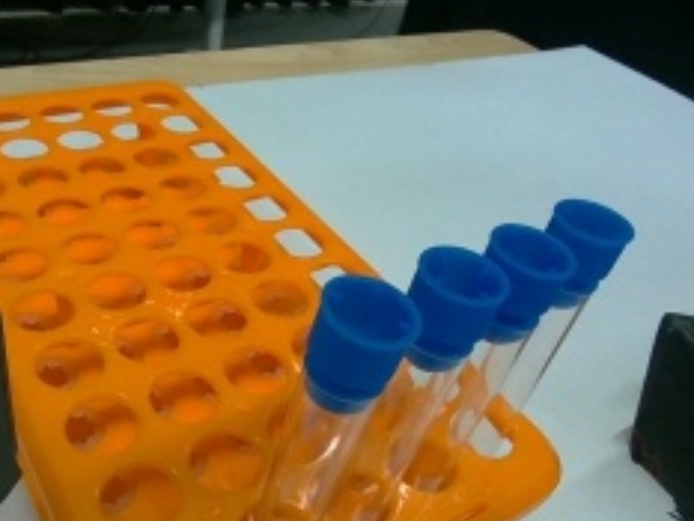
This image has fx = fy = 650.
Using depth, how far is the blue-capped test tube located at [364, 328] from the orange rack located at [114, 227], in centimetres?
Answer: 13.6
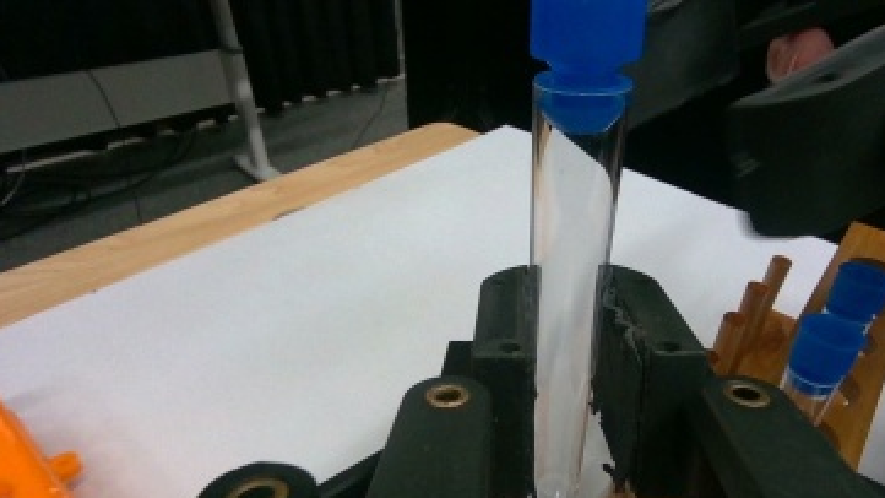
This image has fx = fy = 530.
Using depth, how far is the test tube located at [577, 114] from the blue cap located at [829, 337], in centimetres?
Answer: 11.6
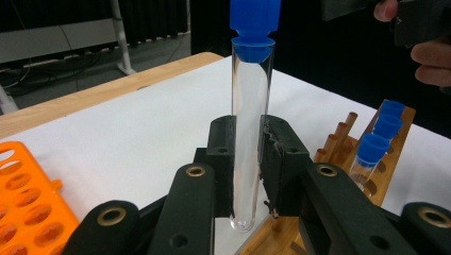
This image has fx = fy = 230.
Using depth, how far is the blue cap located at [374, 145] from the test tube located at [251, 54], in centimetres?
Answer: 12.8
